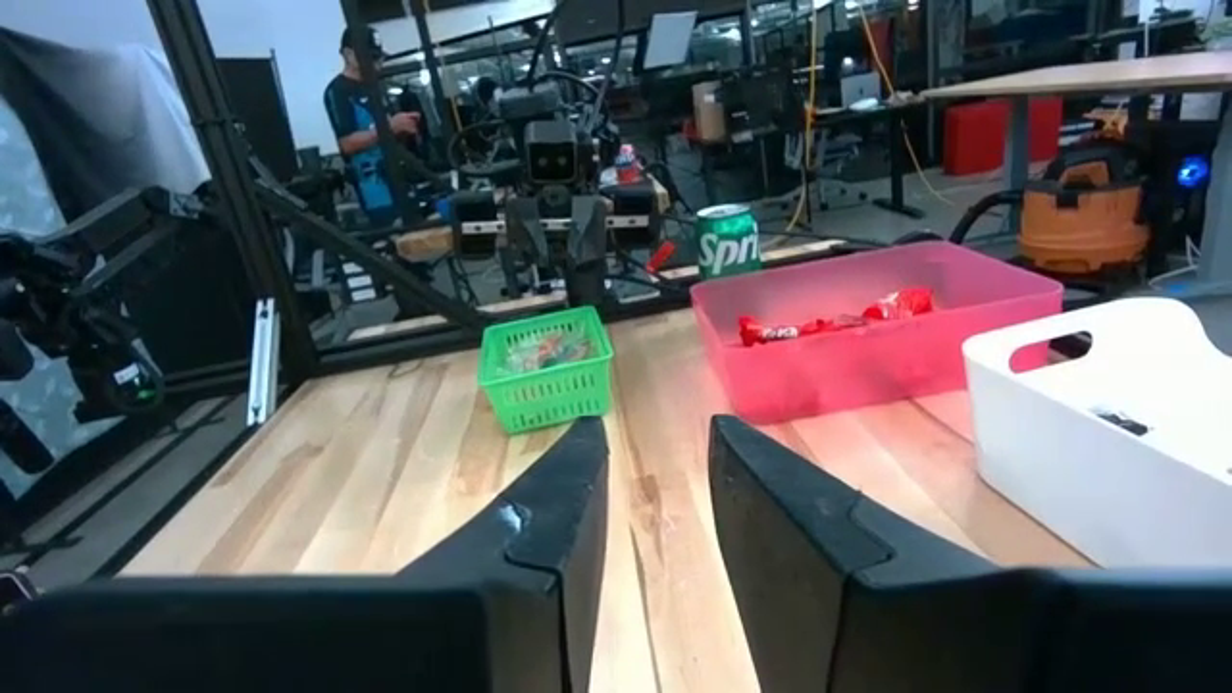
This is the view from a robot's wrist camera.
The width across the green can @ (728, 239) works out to 6 centimetres.
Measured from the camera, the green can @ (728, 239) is 63 centimetres away.
